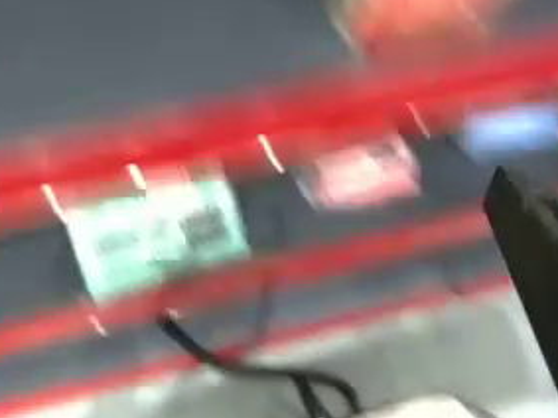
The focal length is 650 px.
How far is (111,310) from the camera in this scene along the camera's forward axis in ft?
2.16

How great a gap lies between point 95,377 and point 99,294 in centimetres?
40.0

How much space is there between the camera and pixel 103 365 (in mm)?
986

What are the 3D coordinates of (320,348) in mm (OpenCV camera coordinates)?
(73, 251, 1185)

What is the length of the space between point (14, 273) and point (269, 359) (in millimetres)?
595

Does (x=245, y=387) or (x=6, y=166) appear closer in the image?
(x=6, y=166)

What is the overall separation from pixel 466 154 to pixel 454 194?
0.156ft

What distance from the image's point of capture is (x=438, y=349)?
1.25m

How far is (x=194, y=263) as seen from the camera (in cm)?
66.8

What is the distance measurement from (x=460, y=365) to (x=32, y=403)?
0.77m

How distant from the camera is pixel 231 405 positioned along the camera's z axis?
1127 mm

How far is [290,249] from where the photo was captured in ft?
2.37

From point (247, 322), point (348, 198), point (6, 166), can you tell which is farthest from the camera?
point (247, 322)

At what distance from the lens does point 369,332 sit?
1.23m

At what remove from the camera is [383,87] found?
34.2 cm

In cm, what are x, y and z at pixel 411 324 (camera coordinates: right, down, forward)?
(24.1, 21.5, 123.9)

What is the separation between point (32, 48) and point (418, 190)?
1.760ft

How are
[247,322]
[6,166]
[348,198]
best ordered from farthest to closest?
[247,322] → [348,198] → [6,166]

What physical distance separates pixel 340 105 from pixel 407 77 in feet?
0.12

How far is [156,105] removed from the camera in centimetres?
31.9

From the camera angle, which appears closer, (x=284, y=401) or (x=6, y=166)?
(x=6, y=166)

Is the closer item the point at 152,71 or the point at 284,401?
the point at 152,71

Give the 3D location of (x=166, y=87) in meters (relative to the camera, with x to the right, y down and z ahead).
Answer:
(-0.057, -0.061, 0.323)
